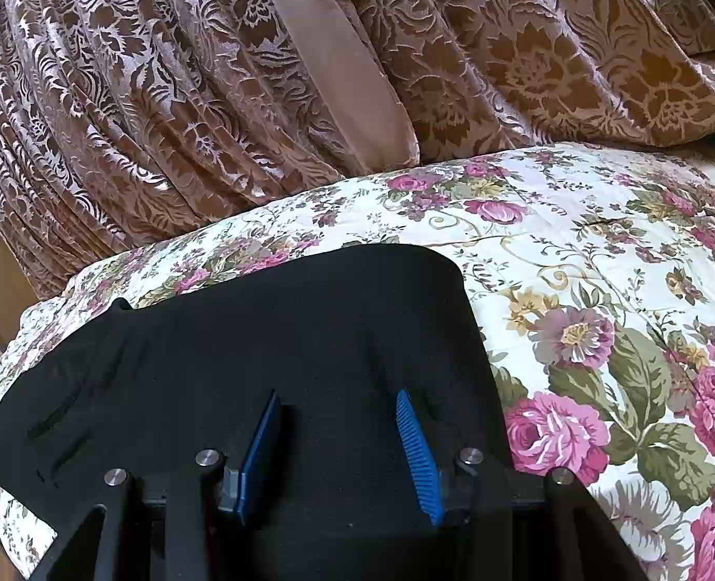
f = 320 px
Tell me how far into the scene the floral bedspread located at x=605, y=271 sits, measured from the camera. Report lengths in centimeters. No need to be exact. -> 19 centimeters
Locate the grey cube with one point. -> I can't find the grey cube in this picture.
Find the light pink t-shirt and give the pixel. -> There isn't a light pink t-shirt in this view.
Point to a brown patterned curtain, then give the depth in centimeters. -> x=188, y=78, 39 centimeters
Between the spot at x=535, y=354 and the spot at x=482, y=82, how far is it? Report lengths in centimeters. No need to be exact. -> 48 centimeters
